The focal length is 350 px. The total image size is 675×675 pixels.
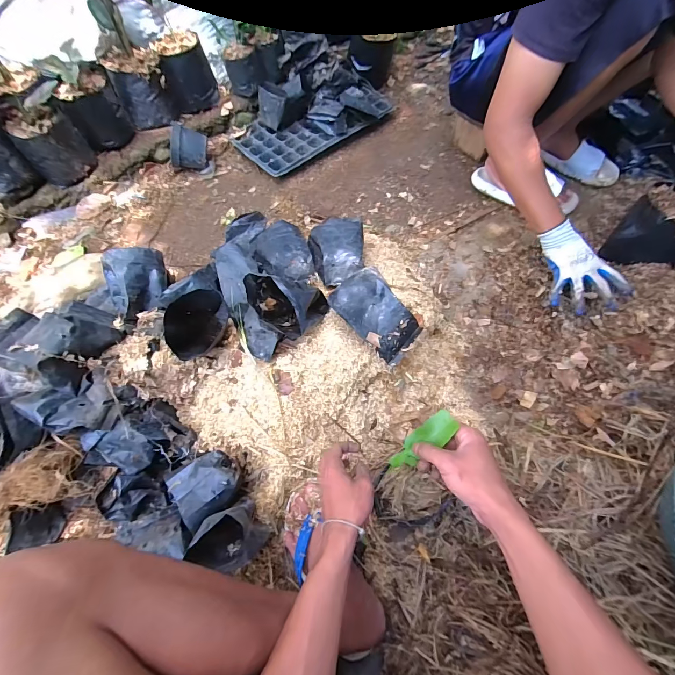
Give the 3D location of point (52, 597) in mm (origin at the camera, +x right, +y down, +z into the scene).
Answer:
(-211, 193, 257)

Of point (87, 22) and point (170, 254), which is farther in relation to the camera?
point (87, 22)

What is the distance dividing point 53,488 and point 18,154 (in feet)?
2.98

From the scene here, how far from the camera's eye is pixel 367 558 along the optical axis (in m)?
0.58

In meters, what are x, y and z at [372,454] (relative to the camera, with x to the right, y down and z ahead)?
(0.065, 0.218, 0.648)

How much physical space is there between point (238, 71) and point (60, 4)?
1.761 ft

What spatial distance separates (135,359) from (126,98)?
909 mm

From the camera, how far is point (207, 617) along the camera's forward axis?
343 millimetres

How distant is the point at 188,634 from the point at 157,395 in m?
0.40

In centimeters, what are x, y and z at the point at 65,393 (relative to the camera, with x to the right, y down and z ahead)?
(-46.9, 9.7, 60.0)

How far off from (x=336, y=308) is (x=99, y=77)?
1080 mm

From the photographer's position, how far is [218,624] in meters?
0.34

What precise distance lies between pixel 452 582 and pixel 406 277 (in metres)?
0.60

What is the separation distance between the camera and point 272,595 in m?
0.42

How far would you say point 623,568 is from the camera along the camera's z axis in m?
0.46

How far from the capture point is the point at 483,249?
0.90m

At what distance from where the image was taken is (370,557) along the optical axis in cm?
57.7

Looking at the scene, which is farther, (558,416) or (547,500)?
(558,416)

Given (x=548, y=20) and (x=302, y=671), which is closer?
(x=302, y=671)

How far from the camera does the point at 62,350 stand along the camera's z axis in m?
0.56

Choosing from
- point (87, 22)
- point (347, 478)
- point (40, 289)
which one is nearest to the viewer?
point (347, 478)

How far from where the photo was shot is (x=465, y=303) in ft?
2.74

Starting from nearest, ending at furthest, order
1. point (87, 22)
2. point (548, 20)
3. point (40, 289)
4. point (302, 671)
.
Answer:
point (302, 671) < point (548, 20) < point (40, 289) < point (87, 22)
